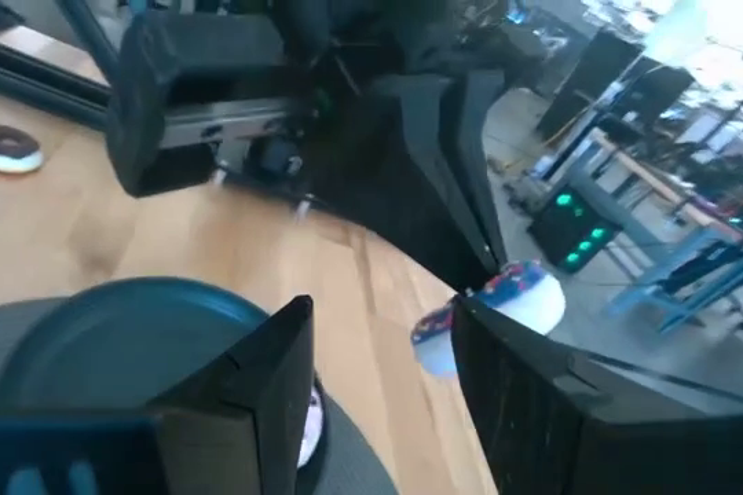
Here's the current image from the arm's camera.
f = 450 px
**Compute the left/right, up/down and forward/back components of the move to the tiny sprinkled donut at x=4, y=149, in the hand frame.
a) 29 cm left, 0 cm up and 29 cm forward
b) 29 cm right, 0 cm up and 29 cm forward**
a

